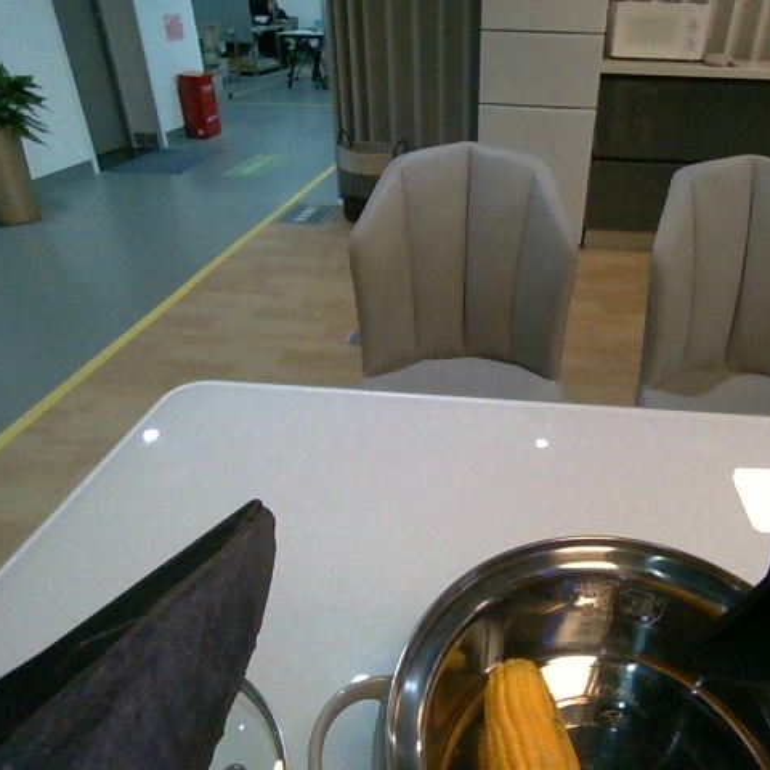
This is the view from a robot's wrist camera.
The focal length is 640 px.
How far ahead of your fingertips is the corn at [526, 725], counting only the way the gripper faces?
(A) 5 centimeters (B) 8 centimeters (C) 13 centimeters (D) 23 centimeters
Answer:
(C) 13 centimeters
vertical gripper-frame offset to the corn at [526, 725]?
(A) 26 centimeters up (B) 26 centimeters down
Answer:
(B) 26 centimeters down
